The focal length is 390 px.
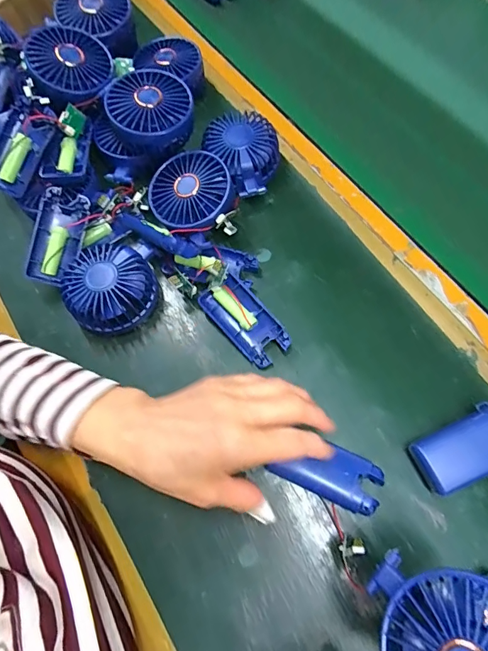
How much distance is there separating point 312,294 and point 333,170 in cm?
16.4

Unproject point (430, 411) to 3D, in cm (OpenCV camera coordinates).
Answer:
(16.5, 7.6, 34.3)

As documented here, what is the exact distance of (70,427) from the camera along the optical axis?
0.24 meters

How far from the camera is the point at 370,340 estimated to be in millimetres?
372

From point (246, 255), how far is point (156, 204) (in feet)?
0.35

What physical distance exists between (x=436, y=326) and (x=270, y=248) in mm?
183

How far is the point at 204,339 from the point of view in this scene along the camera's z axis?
0.38 meters

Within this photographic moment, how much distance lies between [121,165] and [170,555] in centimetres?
38.4

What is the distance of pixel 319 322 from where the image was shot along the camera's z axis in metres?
0.38

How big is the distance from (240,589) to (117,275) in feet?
0.93

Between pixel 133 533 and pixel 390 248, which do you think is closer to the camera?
pixel 133 533

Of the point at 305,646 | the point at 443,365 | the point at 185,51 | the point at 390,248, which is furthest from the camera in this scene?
the point at 185,51

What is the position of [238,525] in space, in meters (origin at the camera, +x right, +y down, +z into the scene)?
(-0.005, 0.161, 0.315)

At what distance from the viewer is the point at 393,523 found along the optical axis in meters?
0.32

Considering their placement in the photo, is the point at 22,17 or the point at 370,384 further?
the point at 22,17

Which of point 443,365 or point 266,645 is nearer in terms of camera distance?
point 266,645

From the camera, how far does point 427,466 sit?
0.31 m

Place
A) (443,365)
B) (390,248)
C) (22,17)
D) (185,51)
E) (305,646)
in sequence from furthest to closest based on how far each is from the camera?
(22,17) > (185,51) > (390,248) > (443,365) > (305,646)

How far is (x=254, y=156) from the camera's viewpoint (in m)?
0.41

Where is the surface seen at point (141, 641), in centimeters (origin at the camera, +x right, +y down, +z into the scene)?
(-7.7, 23.6, 29.4)

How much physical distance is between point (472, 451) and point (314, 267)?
0.709ft

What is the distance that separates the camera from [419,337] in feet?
1.21

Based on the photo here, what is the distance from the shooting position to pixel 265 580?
0.996ft
